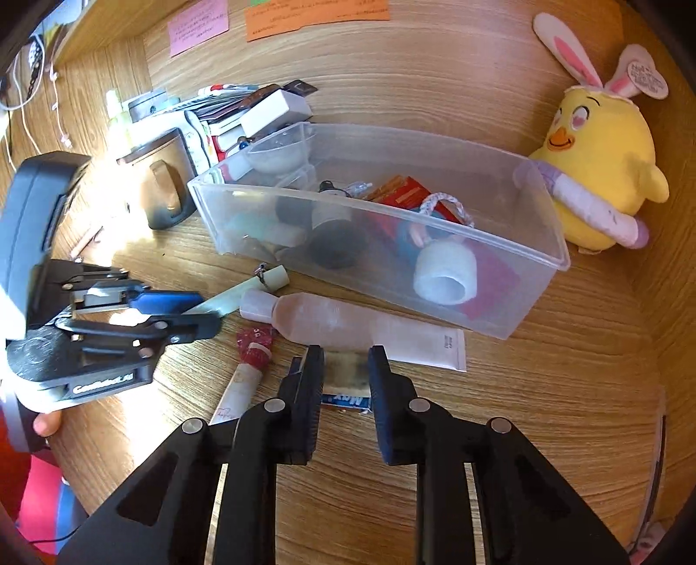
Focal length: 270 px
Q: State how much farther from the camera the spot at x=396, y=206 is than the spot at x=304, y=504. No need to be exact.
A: 10 centimetres
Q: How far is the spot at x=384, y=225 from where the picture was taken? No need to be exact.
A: 13 centimetres
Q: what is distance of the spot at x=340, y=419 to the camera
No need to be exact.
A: 13 centimetres
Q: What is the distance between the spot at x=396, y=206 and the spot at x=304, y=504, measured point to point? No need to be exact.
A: 21 centimetres
